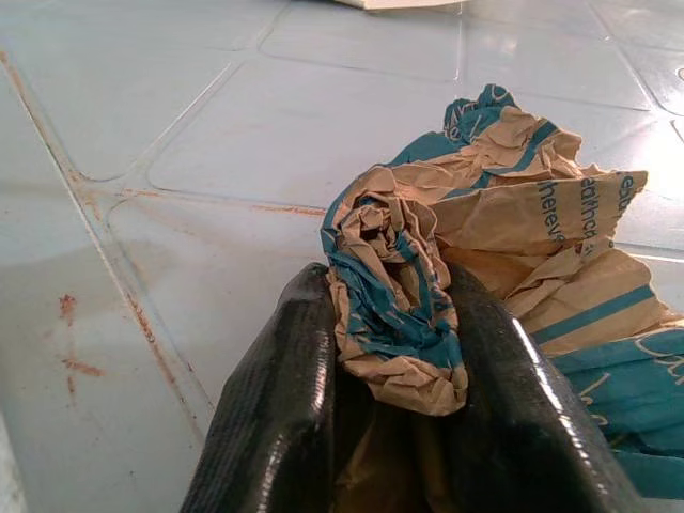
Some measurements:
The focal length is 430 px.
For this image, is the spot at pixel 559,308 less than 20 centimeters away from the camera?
yes

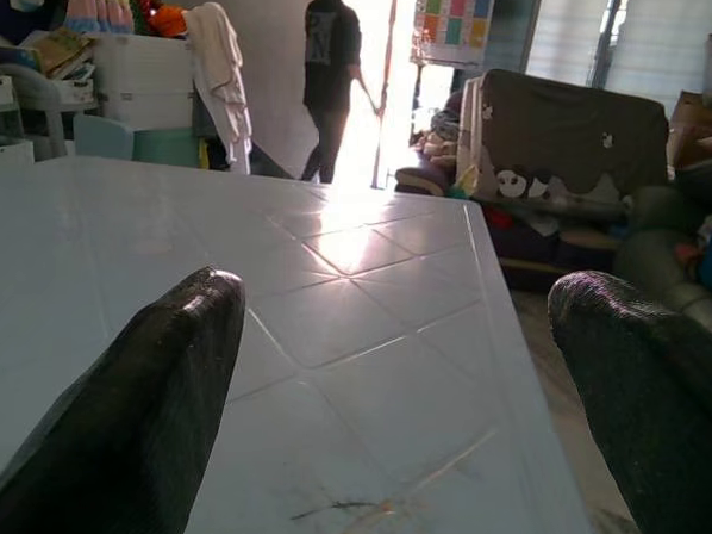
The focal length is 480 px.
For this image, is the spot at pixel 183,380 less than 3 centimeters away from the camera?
no

